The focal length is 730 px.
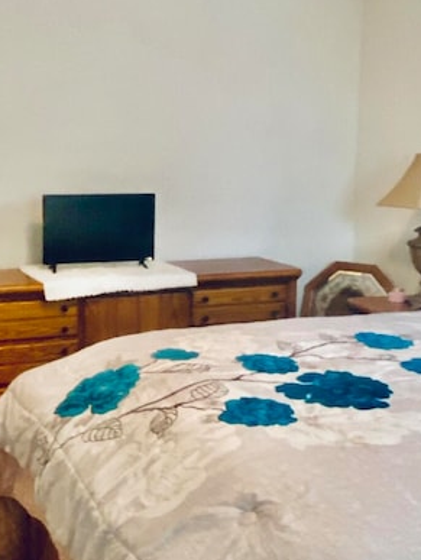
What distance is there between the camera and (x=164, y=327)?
344cm

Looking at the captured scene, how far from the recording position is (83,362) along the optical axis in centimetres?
210

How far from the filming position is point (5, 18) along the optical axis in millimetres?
3324

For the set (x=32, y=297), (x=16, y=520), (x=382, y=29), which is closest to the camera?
(x=16, y=520)

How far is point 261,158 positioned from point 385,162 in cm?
68

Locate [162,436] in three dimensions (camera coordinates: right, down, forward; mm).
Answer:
(-106, 330, 1584)

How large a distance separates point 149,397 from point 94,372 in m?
0.29

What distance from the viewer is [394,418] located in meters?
1.67

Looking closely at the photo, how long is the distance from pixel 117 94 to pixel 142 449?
97.5 inches

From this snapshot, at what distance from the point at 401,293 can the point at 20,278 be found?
5.91 ft

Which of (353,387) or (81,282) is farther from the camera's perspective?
(81,282)

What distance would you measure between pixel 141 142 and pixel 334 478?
2.66 m

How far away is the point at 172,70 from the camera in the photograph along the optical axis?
375 centimetres

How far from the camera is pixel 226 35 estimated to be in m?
3.86

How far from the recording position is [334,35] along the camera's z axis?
414 cm

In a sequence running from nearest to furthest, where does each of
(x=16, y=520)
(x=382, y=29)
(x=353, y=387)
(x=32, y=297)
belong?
1. (x=353, y=387)
2. (x=16, y=520)
3. (x=32, y=297)
4. (x=382, y=29)

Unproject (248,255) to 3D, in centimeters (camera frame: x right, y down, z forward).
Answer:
(20, -15, 412)

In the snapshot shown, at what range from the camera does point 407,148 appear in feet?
13.0

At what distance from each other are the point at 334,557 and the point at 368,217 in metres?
3.29

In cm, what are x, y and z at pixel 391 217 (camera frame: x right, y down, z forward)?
(98, -35, 413)

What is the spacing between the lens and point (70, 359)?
2.15m

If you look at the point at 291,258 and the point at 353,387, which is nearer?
the point at 353,387

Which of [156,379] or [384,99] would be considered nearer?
[156,379]
